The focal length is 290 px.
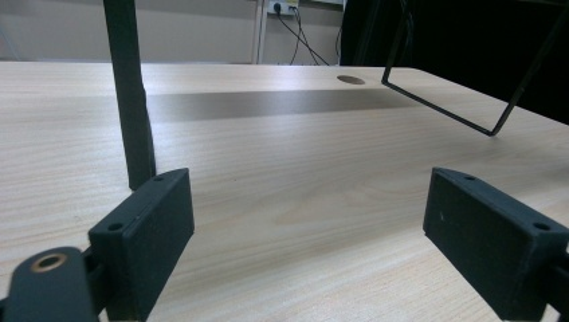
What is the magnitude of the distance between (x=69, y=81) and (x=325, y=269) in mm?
402

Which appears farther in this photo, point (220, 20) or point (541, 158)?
point (220, 20)

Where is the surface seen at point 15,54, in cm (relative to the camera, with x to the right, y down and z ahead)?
(-108.8, -43.6, 117.6)

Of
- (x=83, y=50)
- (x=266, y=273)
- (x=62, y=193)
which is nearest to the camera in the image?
(x=266, y=273)

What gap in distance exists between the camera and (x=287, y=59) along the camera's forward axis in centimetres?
178.2

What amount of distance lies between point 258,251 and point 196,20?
58.54 inches

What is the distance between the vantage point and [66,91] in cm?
35.1

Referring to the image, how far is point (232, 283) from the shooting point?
0.17 m

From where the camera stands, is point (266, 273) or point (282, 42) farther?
point (282, 42)

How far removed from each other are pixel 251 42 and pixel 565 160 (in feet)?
4.89

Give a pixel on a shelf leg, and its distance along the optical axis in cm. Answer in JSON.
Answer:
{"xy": [129, 101], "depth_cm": 15.5}

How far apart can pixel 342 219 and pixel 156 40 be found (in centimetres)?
146.2

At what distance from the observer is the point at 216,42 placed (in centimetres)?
151.5

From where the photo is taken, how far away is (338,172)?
0.939 feet

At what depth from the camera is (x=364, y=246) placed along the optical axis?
20.7 centimetres

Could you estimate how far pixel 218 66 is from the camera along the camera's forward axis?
53.9 cm

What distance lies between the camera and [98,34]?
1265 millimetres

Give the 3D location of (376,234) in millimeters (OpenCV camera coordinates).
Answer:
(70, 54, 220)
